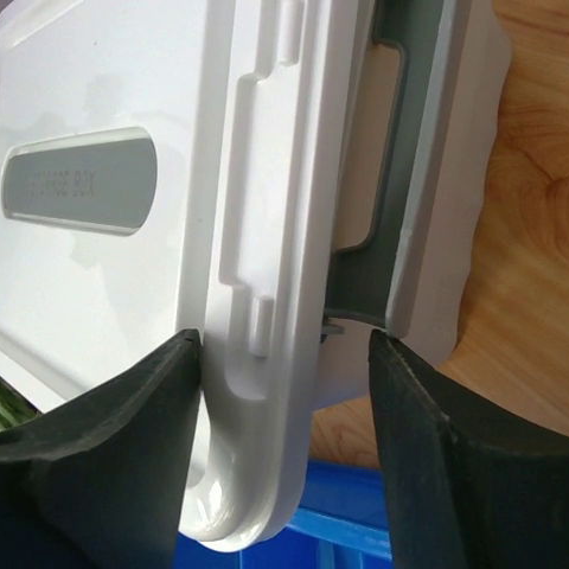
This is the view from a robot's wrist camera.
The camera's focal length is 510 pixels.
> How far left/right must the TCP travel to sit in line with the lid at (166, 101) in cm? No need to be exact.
left: 3
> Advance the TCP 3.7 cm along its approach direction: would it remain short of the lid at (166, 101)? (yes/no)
yes
